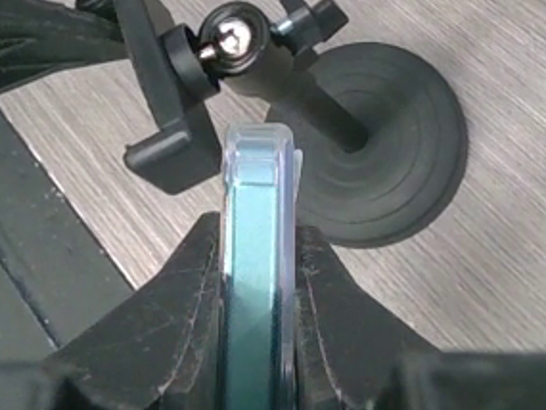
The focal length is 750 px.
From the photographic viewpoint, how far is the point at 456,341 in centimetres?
37.9

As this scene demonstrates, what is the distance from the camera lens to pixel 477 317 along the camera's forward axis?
14.88 inches

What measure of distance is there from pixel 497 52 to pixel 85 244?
0.266 meters

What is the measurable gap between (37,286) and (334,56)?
9.15 inches

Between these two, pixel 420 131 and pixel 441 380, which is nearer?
pixel 441 380

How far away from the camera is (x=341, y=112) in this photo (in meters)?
0.359

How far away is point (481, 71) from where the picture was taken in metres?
0.391

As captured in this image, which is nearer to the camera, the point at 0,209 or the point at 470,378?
the point at 470,378

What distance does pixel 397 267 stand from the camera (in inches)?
15.56

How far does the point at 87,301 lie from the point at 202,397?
39.5cm

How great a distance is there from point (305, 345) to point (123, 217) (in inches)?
15.14

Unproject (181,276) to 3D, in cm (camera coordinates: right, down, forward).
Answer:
(-1.3, 1.0, 10.8)

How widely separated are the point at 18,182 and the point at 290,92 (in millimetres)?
259

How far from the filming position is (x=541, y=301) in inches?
14.50

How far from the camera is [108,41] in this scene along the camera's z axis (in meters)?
0.255

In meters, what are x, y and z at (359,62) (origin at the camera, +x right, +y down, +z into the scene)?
(0.047, -0.077, 0.401)

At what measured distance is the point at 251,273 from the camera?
0.112 m

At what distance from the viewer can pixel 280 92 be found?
0.937 ft

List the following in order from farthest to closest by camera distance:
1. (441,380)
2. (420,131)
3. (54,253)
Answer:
(54,253), (420,131), (441,380)

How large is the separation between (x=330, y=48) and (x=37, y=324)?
243 mm

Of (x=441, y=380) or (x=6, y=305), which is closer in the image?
(x=441, y=380)

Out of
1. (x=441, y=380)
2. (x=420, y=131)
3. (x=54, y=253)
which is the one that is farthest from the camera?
(x=54, y=253)

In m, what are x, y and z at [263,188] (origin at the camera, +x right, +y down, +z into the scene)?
(-0.001, -0.003, 0.117)
